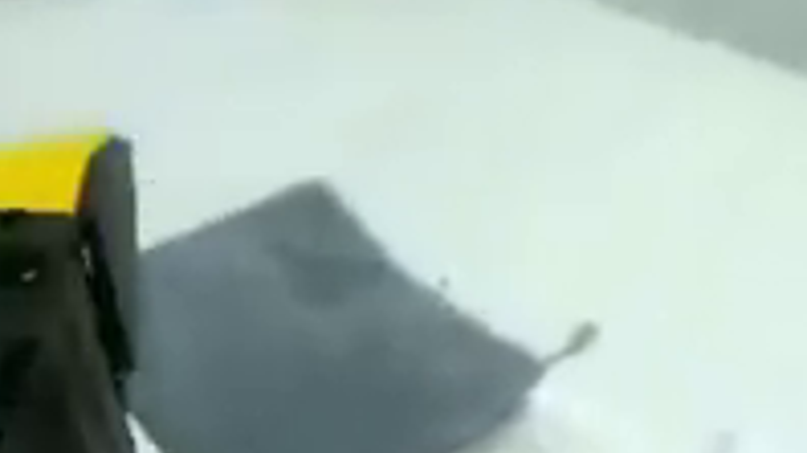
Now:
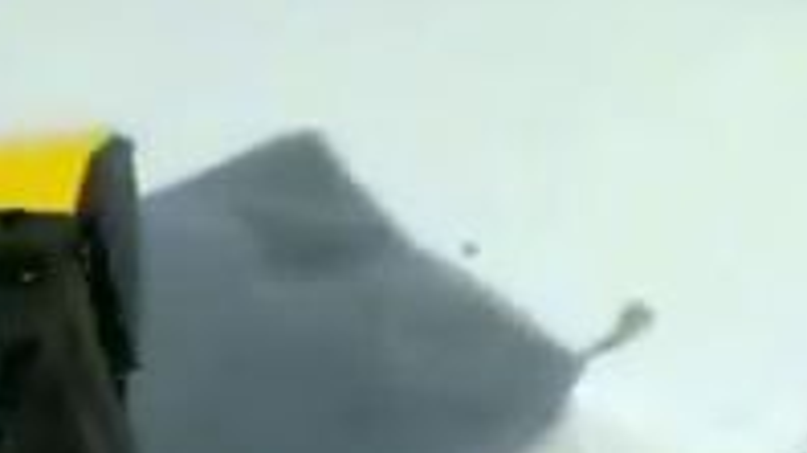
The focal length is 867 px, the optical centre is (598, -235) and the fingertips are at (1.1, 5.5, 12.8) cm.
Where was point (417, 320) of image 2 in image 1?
[398, 332]
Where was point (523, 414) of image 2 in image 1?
[491, 409]
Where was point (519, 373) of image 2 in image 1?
[488, 377]
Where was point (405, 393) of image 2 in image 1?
[386, 387]
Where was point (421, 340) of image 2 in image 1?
[401, 348]
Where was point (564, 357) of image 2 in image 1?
[529, 363]
